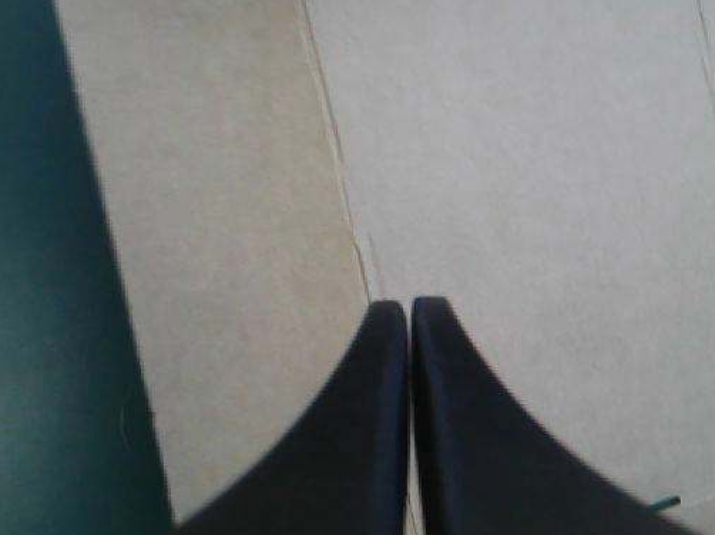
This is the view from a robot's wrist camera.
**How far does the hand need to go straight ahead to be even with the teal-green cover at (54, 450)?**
Roughly 4.3 in ahead of the tips.

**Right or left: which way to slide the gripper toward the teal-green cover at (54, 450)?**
Left, no doubt.

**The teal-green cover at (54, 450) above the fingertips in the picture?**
No.

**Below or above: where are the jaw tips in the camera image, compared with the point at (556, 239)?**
In the camera image, the jaw tips are below the point at (556, 239).

